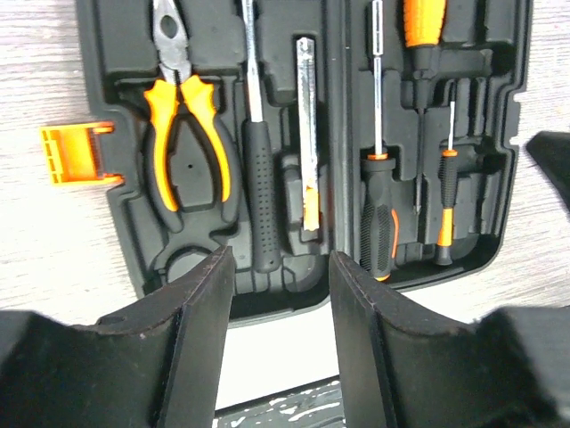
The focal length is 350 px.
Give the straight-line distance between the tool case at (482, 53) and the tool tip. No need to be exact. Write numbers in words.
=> Two hundred forty-eight millimetres
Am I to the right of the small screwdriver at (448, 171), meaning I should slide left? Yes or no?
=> No
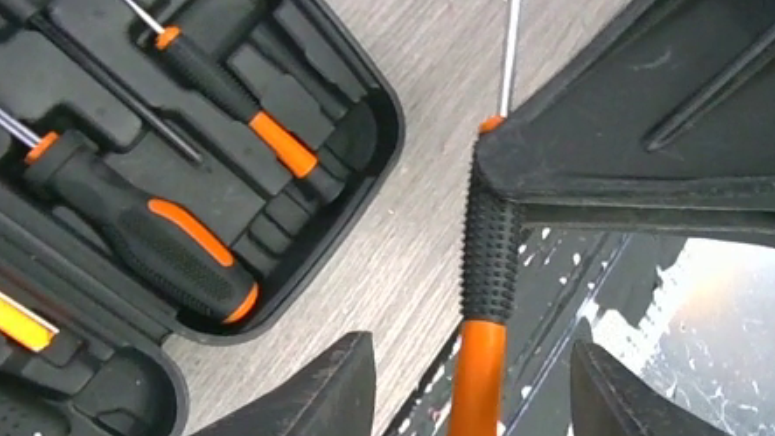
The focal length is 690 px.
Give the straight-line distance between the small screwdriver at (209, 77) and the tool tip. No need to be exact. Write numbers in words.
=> One hundred eighty-nine millimetres
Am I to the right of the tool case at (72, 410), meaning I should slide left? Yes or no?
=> Yes
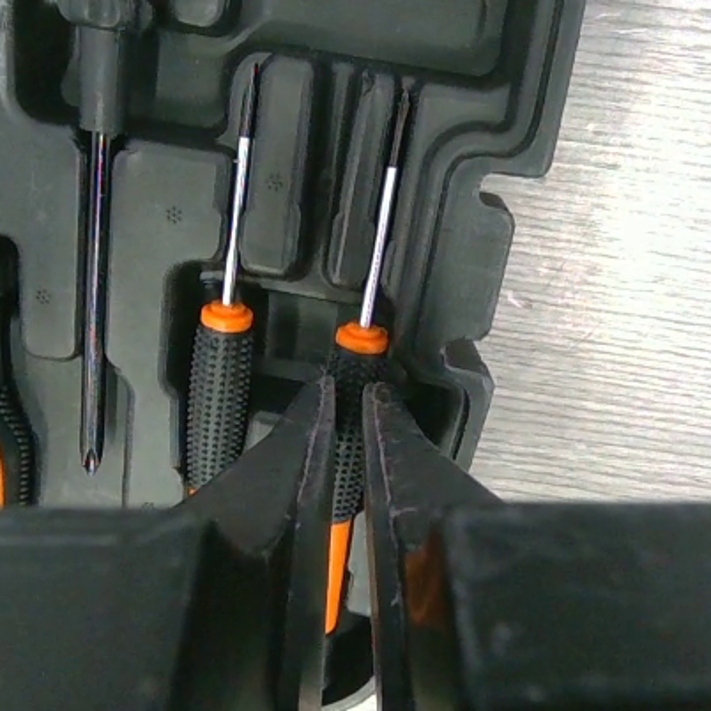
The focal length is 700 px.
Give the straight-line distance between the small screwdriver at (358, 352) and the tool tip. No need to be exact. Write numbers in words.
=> Eleven millimetres
